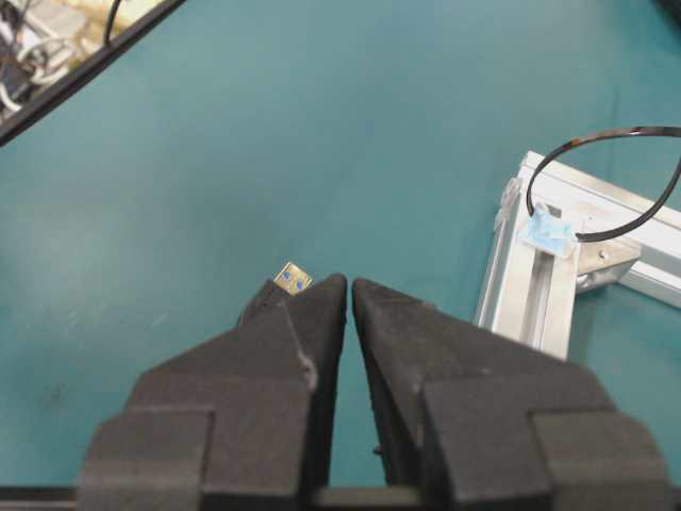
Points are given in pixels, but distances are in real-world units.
Prompt: what is distance between the spot at pixel (280,195) and the spot at pixel (444,363)
Response: about 222 millimetres

Prompt: Please tell me the depth of the spot at pixel (460,17) as seen from the camera.
Response: about 425 millimetres

Prompt: I want to know how far the spot at pixel (81,209) is from the camera.
Response: about 275 millimetres

Prompt: How much distance separates the camera from the spot at pixel (280,195)?
Response: about 303 millimetres

Prompt: Depth check: which is nearer the camera, the spot at pixel (444,363) or the spot at pixel (343,187)?
Response: the spot at pixel (444,363)

Prompt: What's the 3D distance the spot at pixel (343,187) to the spot at pixel (264,230)?
Response: about 46 millimetres

Prompt: How far does the camera sit from the spot at pixel (264,230)?
Response: about 290 millimetres

Prompt: What depth would a depth sensor at the camera report for the spot at pixel (444,171)?
Response: about 333 millimetres

